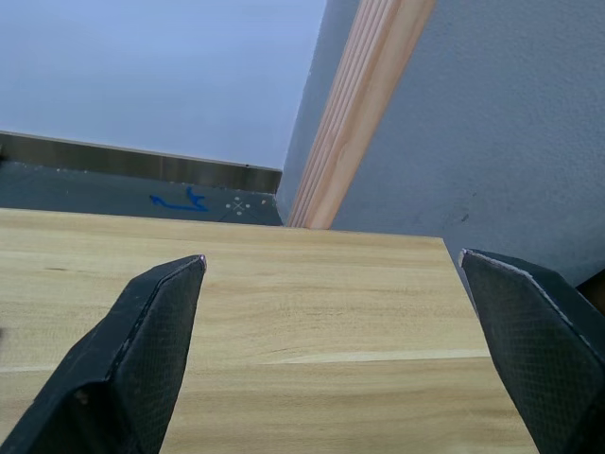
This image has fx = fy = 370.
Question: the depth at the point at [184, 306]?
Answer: 3.5 in

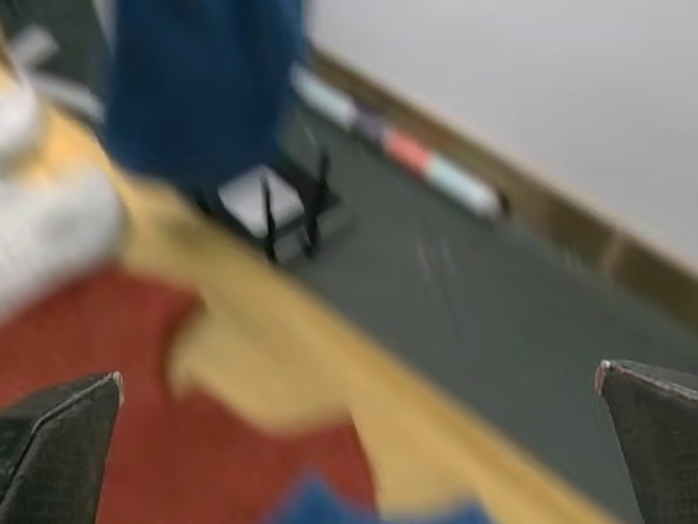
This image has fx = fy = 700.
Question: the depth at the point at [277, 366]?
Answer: 10.7 in

